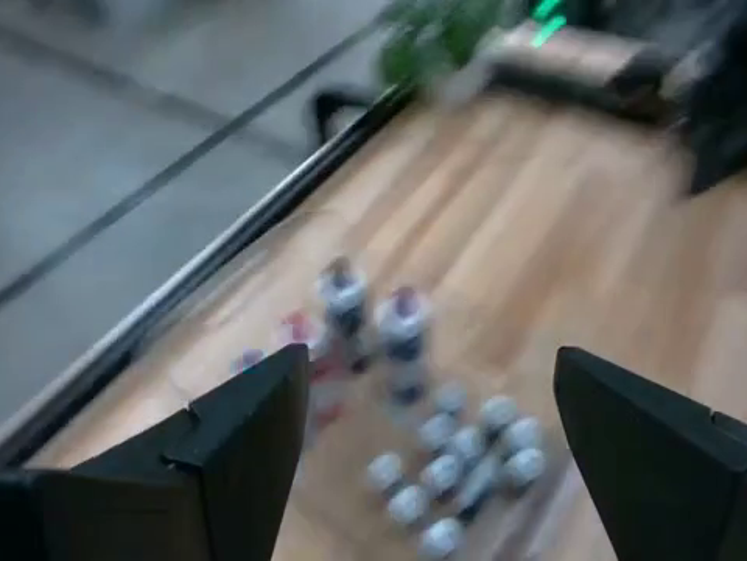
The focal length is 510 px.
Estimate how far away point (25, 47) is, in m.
2.728
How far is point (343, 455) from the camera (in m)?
0.368
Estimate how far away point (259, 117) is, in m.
2.216
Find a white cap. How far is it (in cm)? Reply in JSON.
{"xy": [442, 536], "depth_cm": 32.4}
